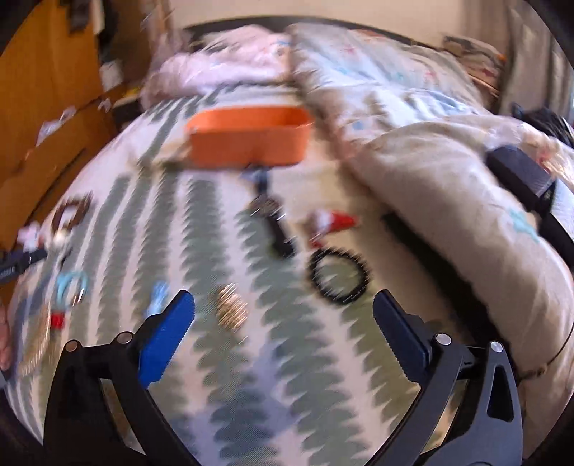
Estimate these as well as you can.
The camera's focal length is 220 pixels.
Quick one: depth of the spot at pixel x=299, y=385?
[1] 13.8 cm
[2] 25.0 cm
1
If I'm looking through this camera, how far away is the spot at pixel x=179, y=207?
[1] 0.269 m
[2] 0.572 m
1
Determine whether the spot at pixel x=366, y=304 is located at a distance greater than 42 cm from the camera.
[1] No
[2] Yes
1
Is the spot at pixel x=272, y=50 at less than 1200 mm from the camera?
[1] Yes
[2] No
1
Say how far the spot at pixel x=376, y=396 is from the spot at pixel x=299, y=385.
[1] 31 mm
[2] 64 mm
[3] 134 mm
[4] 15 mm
2
